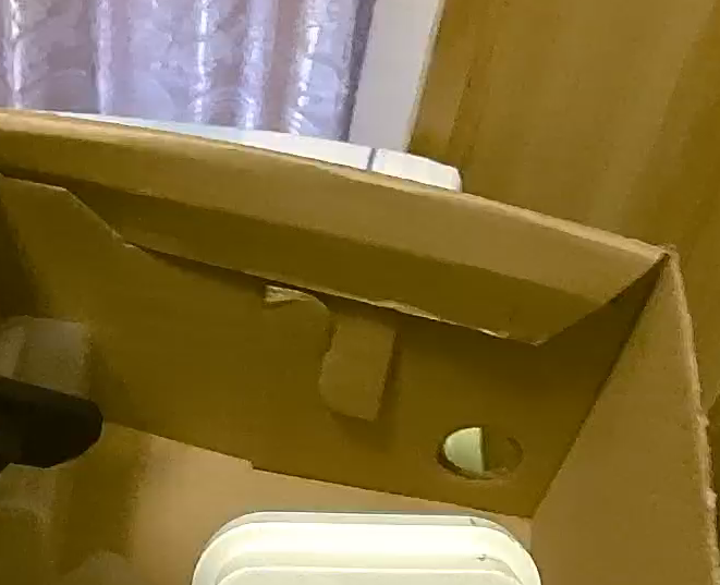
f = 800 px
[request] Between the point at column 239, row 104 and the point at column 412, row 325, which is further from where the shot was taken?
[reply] I think the point at column 239, row 104.
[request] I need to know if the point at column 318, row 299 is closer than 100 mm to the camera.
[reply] no
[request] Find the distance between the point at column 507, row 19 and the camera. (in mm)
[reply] Around 437 mm.
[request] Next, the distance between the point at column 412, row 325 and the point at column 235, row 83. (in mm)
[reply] Straight line: 1218 mm.
